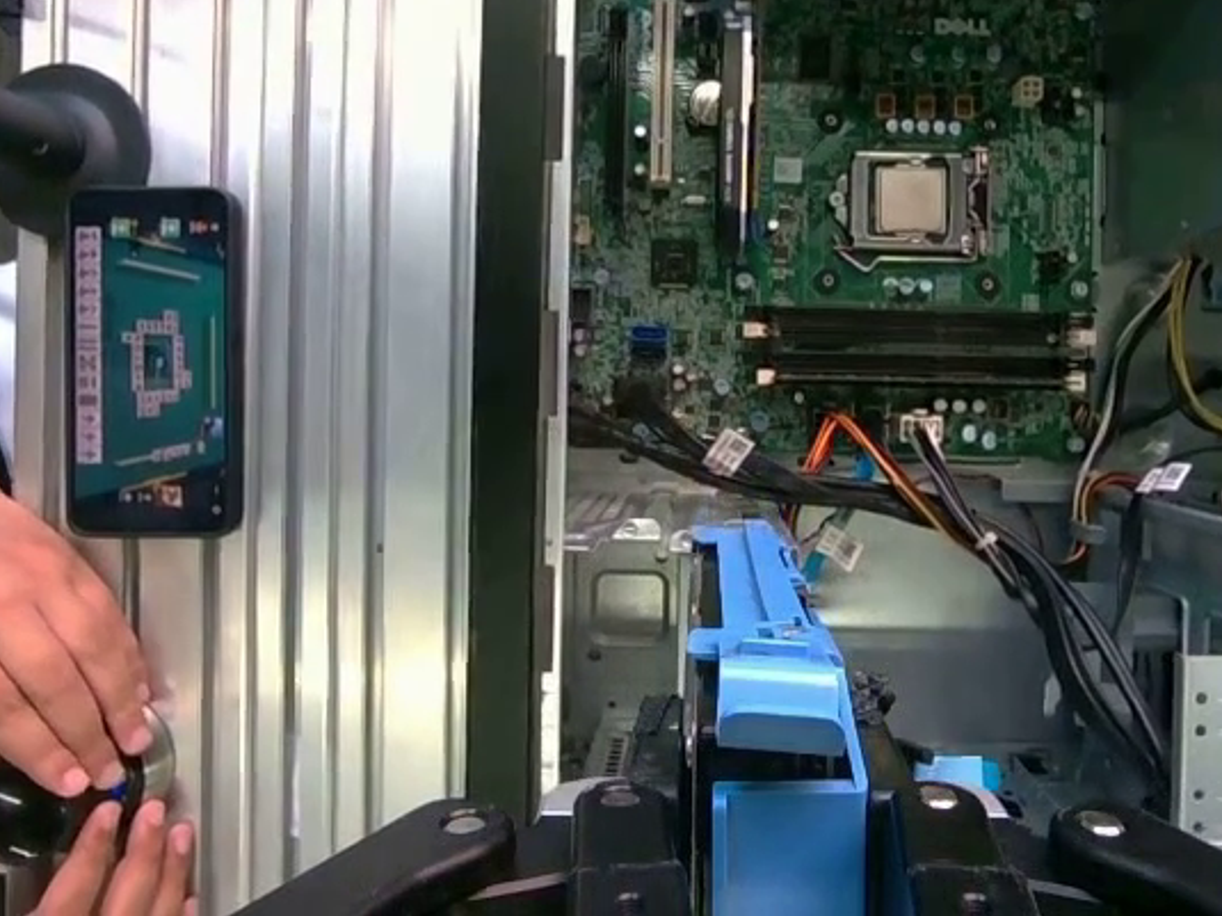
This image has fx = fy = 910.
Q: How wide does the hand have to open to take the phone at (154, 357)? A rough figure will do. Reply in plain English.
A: My estimate is 3 inches.
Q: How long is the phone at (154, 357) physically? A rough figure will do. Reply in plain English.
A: I make the phone at (154, 357) about 6 inches.
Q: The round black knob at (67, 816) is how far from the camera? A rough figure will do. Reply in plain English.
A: I'd say 16 inches.
